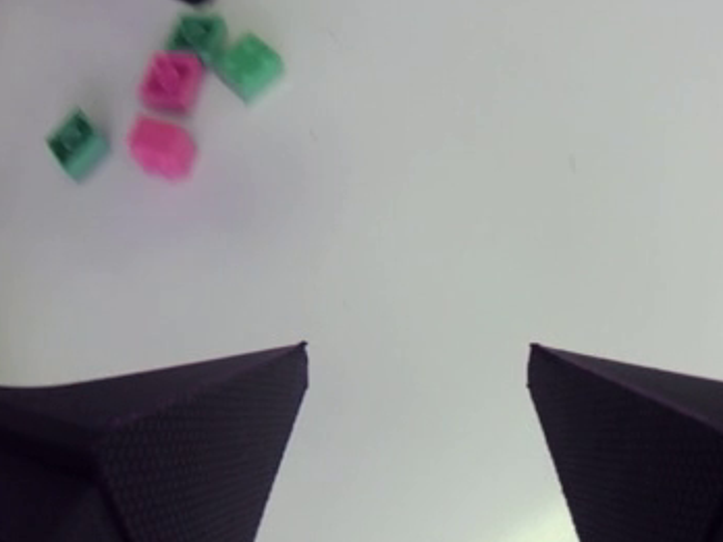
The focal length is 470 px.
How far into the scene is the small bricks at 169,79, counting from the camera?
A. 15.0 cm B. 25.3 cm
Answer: B
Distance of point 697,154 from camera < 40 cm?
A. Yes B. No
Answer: A
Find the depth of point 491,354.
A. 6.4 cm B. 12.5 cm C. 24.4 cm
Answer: C
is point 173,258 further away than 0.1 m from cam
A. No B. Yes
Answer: B
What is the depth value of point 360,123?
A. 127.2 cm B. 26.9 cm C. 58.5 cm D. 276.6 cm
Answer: B
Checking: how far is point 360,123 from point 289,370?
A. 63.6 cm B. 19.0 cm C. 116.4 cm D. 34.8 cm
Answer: B
